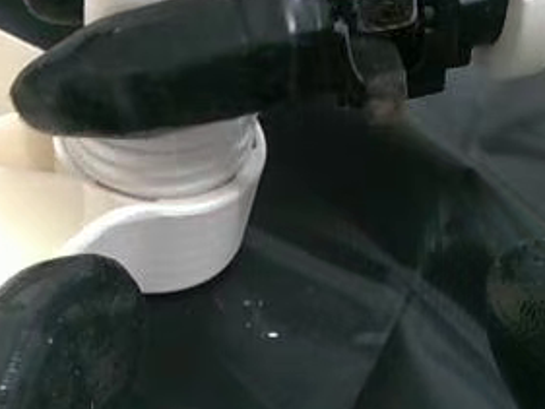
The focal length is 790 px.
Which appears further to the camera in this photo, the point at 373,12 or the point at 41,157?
the point at 41,157

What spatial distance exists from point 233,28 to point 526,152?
0.535 ft

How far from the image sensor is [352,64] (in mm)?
157

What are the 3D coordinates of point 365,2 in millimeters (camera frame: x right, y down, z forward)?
(17, -38, 149)

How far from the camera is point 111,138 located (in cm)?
17.3

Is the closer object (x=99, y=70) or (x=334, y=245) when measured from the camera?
(x=99, y=70)

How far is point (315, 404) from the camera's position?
0.621 ft

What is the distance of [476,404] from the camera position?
19.8cm

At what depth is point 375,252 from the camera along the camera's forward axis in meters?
0.230

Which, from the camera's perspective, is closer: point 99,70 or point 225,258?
point 99,70

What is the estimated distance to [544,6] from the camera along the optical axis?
161mm

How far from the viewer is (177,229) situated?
0.620ft

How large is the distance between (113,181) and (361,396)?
0.079m

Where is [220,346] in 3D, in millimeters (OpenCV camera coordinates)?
(-13, 36, 198)

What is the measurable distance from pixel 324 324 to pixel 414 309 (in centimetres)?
2.7

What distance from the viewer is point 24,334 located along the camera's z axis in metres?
0.070

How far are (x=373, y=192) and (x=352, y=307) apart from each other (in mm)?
45

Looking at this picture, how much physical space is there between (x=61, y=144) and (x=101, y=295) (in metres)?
0.110

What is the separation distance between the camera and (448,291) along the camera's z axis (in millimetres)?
225

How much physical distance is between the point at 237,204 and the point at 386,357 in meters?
0.055

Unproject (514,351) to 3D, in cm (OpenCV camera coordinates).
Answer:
(2.8, 1.7, 9.1)
